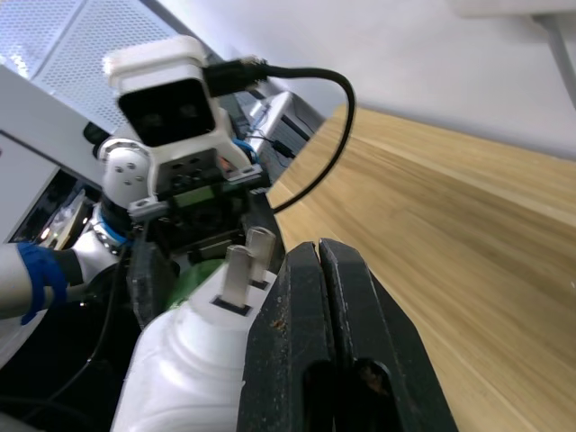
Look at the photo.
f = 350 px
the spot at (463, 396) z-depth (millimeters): 263
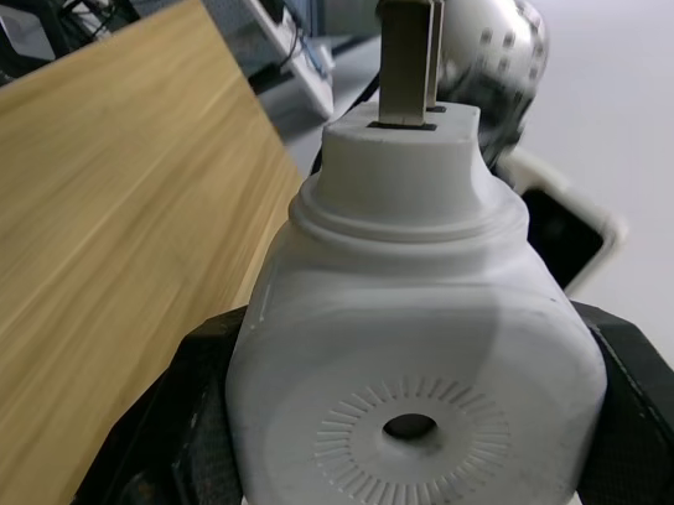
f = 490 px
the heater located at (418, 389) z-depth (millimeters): 70
